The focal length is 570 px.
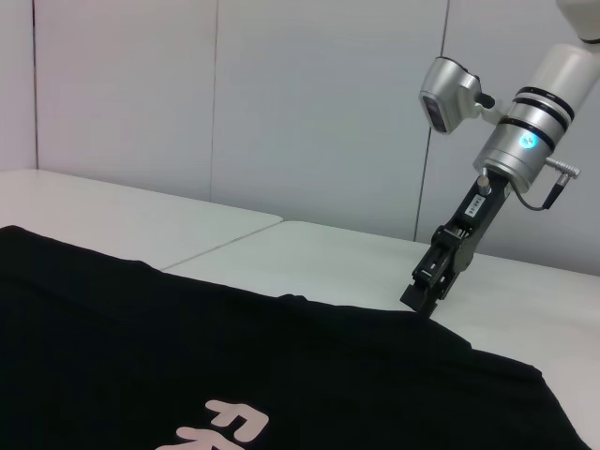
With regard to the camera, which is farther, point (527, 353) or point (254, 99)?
point (254, 99)

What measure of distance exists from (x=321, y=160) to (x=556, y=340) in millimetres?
467

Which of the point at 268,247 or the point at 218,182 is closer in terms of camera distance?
the point at 268,247

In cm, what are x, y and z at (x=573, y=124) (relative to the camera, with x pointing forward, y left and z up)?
(76.5, -37.1, 13.9)

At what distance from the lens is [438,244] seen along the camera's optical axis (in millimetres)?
555

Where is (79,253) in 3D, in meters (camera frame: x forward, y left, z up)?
(0.653, 0.243, -0.028)

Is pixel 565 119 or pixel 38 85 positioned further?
pixel 38 85

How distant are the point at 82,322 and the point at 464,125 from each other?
1.891 feet

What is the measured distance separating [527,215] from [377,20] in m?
0.350

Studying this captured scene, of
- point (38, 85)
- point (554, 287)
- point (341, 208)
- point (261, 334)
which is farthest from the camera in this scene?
point (38, 85)

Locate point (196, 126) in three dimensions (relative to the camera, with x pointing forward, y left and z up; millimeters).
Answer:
(975, 165, 175)

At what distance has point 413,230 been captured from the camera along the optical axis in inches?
34.31

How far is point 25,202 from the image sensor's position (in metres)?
0.871

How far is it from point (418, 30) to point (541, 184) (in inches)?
10.81

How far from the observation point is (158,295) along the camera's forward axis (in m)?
0.559

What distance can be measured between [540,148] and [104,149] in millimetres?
780

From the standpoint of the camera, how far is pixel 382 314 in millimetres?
543

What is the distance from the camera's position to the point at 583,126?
0.761m

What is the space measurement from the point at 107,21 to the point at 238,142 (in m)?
0.315

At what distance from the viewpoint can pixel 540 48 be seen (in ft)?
2.487

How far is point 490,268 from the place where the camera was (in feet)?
2.484

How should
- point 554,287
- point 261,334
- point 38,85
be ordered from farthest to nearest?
point 38,85, point 554,287, point 261,334

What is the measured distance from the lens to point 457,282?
686 millimetres
